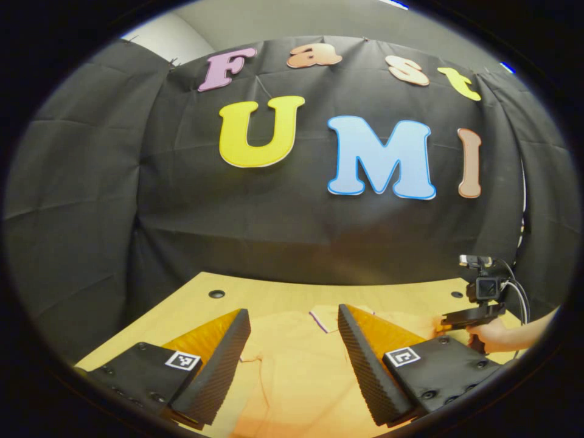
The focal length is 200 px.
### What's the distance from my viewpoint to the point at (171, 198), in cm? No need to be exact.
About 70 centimetres.

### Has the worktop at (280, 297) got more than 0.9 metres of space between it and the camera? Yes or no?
no

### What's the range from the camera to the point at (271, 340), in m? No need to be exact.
The depth is 0.36 metres.

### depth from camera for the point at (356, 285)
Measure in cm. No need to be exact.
That's 64 centimetres.

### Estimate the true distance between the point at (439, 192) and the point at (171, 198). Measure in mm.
1050 millimetres or so.

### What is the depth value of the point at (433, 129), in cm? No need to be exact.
52 centimetres or so.

